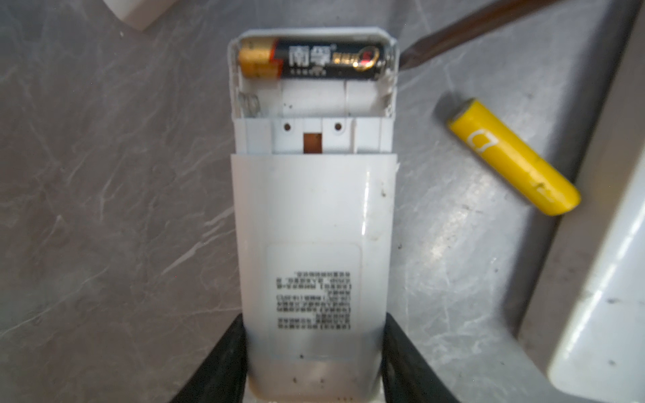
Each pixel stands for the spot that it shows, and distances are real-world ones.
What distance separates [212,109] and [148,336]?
13.0 cm

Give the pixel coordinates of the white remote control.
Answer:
[310, 223]

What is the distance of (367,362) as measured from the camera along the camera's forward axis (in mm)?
78

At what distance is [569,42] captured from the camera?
0.066 metres

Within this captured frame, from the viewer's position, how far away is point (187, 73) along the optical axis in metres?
0.091

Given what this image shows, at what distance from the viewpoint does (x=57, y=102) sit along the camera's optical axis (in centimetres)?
10.8

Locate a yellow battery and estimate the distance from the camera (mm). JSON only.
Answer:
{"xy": [513, 156], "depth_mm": 68}

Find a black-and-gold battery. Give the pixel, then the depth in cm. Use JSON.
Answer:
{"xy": [310, 57], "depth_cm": 6.6}

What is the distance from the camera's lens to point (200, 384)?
6.2cm

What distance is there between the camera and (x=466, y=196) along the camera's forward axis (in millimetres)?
80

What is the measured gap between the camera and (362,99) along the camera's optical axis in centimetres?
7.2

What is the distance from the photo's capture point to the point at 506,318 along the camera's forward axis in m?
0.088

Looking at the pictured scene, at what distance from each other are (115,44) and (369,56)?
106mm

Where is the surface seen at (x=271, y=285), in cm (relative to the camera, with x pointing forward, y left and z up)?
(7.3, 1.4, -2.7)

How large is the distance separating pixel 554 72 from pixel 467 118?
3.0 centimetres

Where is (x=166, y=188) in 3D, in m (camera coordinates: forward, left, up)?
(0.106, 0.070, 0.004)

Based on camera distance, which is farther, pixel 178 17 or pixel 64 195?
pixel 64 195

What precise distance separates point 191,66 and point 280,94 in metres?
0.045

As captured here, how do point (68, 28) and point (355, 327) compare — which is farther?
point (68, 28)

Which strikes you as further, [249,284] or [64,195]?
[64,195]
